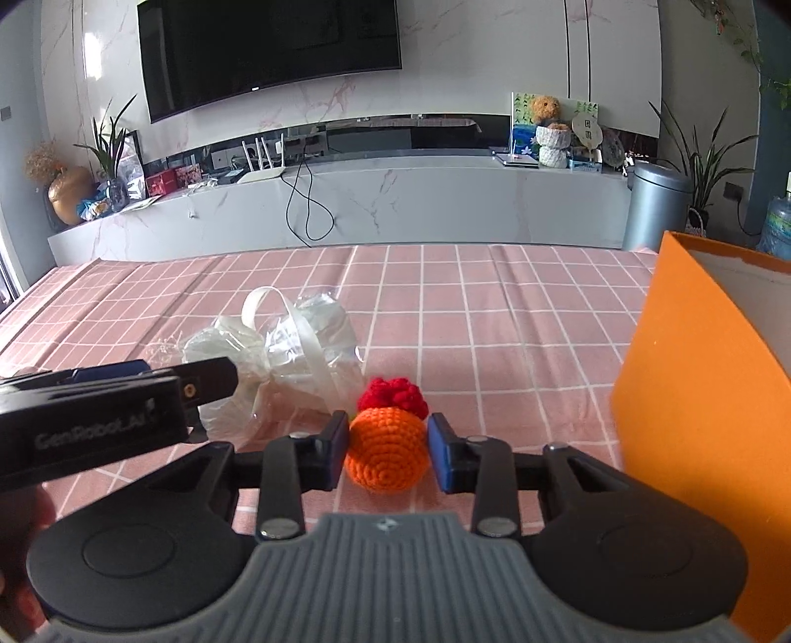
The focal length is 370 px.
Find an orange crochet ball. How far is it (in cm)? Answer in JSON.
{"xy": [388, 449], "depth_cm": 12.5}
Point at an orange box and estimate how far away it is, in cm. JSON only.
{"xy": [701, 393], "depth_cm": 10.4}
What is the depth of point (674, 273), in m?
0.133
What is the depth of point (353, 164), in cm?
134.9
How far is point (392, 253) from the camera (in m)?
0.401
